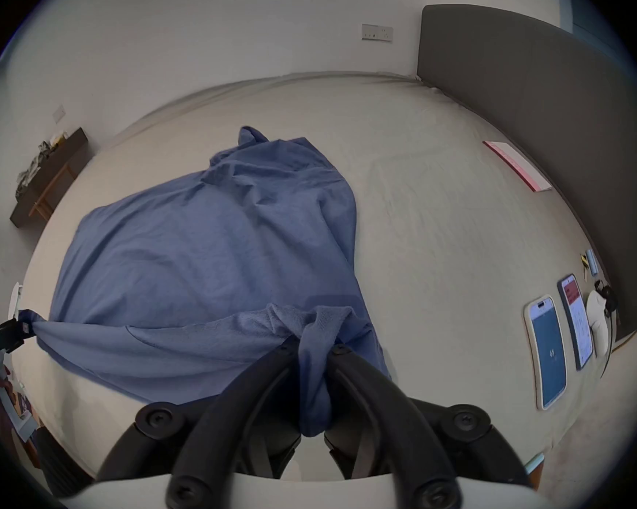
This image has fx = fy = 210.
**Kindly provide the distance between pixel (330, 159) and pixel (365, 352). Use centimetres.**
Estimated: 30.4 centimetres.

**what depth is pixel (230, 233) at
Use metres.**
Close to 0.258 metres.

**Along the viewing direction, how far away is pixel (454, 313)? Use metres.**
About 0.190 metres from the camera.

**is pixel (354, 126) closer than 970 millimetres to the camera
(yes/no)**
Yes

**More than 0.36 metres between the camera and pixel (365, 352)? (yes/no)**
No

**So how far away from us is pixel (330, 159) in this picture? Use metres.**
About 0.337 metres from the camera.

